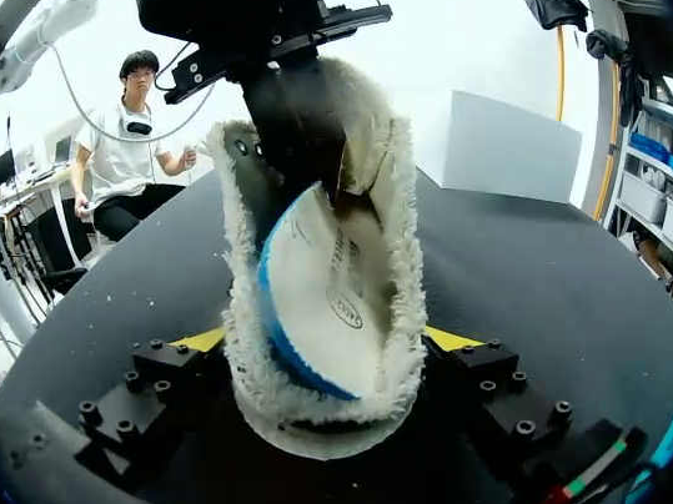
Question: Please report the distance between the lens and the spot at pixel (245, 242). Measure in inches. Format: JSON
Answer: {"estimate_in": 3.7}

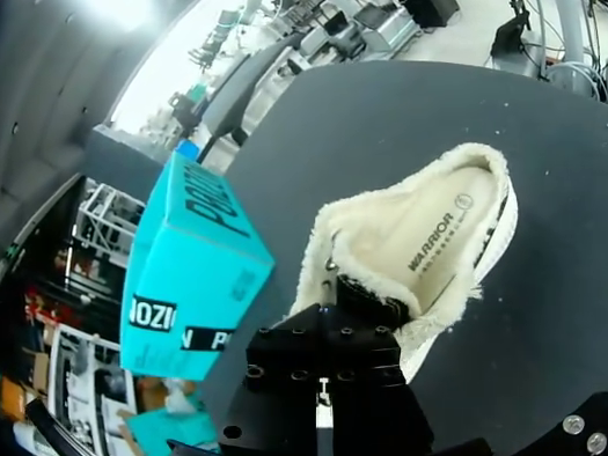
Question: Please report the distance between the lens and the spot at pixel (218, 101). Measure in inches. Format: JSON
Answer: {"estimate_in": 63.1}

